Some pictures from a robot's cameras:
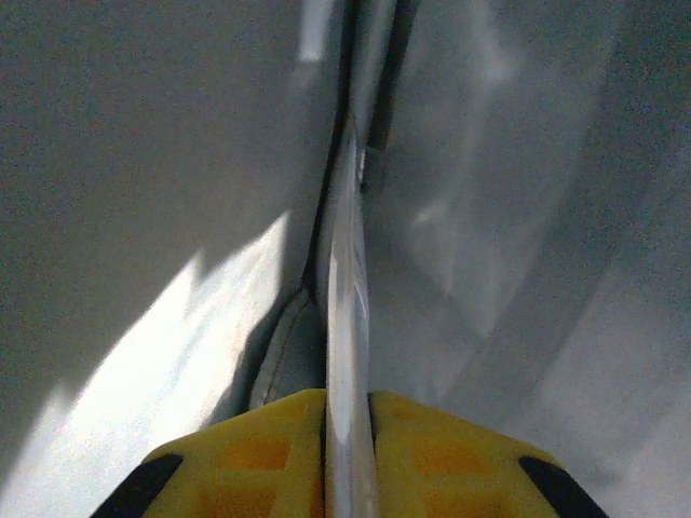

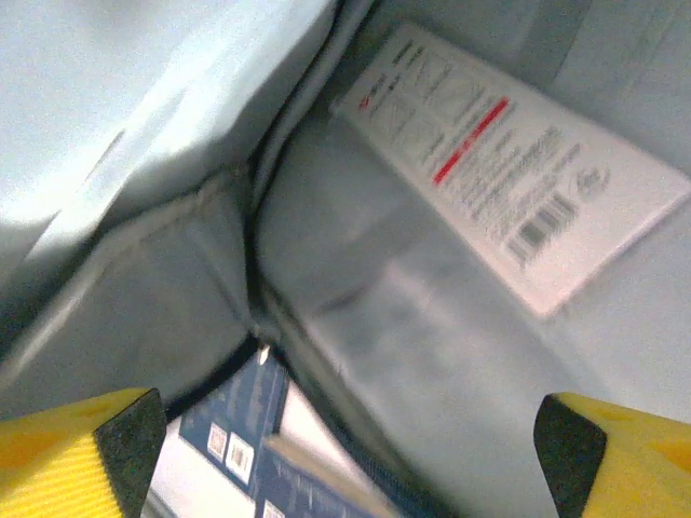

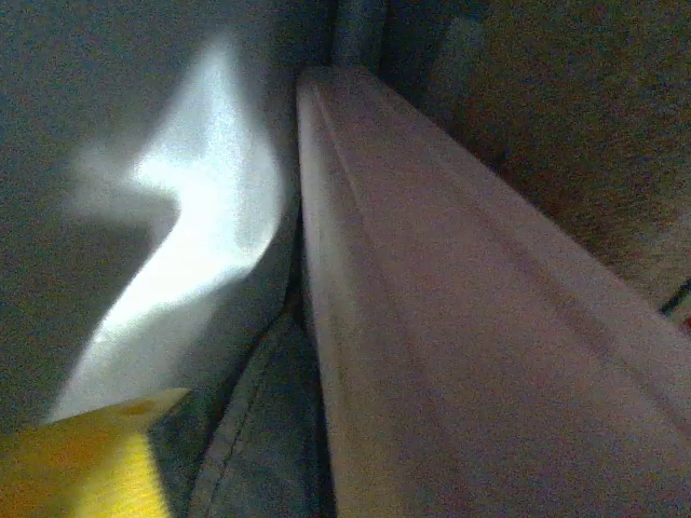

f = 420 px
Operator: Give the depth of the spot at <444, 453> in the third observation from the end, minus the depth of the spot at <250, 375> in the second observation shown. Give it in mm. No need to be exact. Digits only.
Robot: -306
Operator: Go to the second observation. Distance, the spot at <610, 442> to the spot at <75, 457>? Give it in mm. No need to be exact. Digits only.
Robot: 87
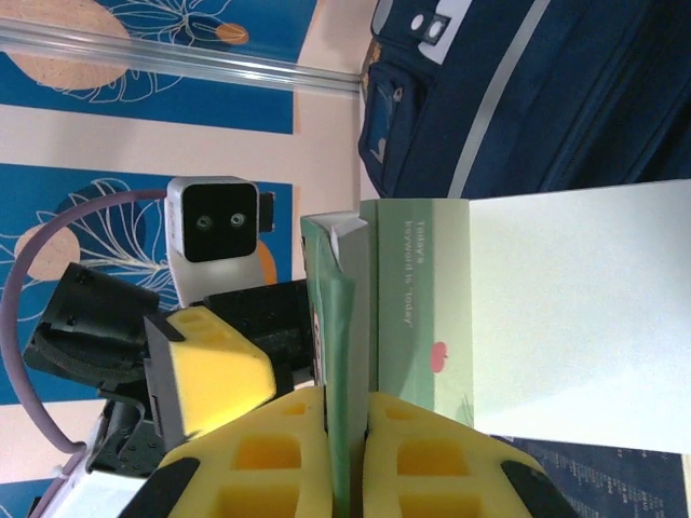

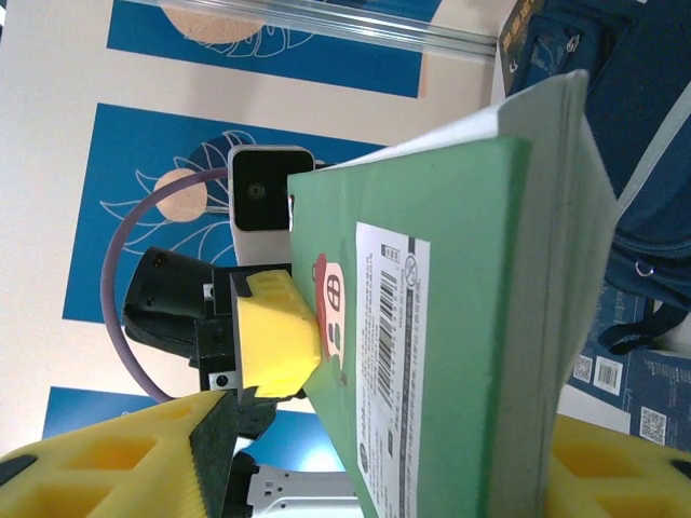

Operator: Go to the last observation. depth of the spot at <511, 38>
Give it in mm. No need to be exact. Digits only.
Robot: 712
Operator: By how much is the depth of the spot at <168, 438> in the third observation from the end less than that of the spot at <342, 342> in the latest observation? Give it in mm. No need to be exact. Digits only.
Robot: 28
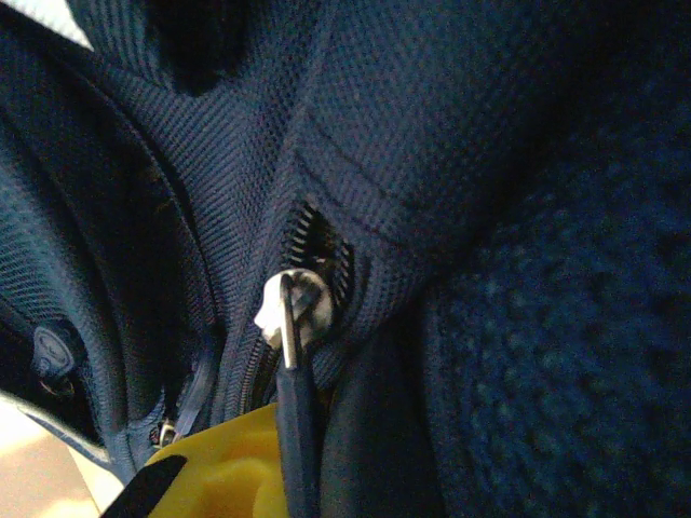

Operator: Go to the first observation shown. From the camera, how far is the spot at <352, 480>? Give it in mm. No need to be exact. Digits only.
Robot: 61
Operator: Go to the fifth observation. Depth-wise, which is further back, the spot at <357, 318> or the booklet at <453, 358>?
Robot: spot at <357, 318>
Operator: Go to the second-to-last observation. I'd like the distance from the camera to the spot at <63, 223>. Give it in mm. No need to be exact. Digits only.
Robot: 783
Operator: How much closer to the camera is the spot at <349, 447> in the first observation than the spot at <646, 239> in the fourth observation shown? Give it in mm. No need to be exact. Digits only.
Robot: 67
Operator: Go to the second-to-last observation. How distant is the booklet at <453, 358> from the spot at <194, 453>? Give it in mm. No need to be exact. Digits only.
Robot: 47
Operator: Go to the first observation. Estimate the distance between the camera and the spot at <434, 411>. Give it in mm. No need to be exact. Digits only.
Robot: 79
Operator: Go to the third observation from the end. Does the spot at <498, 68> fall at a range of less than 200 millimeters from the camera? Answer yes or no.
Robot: No.
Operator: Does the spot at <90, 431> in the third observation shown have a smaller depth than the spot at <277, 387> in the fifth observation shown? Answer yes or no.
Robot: Yes.
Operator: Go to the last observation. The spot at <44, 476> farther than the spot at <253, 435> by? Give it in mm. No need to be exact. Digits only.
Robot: 566
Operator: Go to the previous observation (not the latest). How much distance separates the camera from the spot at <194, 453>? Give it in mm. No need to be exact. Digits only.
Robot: 71
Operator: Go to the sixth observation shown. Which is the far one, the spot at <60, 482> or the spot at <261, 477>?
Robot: spot at <60, 482>
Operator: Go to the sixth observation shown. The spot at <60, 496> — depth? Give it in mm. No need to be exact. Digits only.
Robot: 639
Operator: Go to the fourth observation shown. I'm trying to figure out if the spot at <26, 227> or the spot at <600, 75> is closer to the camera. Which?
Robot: spot at <600, 75>
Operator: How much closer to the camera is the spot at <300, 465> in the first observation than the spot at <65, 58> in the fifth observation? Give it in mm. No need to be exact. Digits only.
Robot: 731
